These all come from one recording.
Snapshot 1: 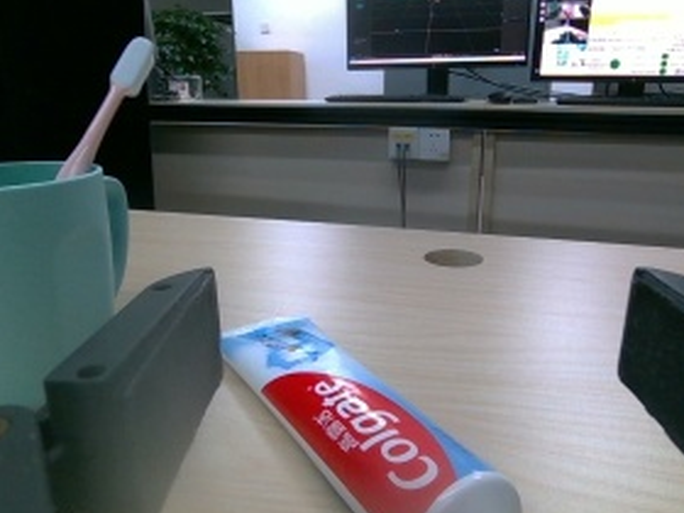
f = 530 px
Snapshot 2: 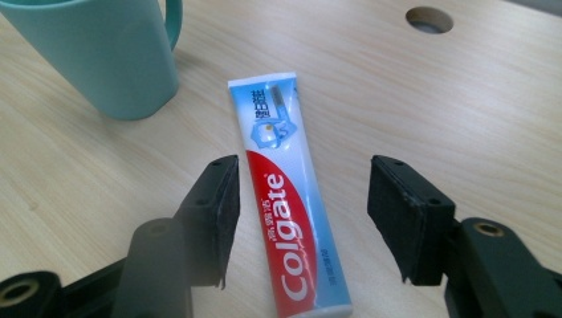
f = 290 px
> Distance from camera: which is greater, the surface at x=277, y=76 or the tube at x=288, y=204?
the surface at x=277, y=76
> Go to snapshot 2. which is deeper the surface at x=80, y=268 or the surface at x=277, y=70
the surface at x=277, y=70
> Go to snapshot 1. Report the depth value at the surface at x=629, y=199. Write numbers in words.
four feet
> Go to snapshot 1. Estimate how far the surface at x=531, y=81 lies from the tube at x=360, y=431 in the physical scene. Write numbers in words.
six feet
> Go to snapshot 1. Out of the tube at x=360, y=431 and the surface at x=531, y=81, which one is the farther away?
the surface at x=531, y=81
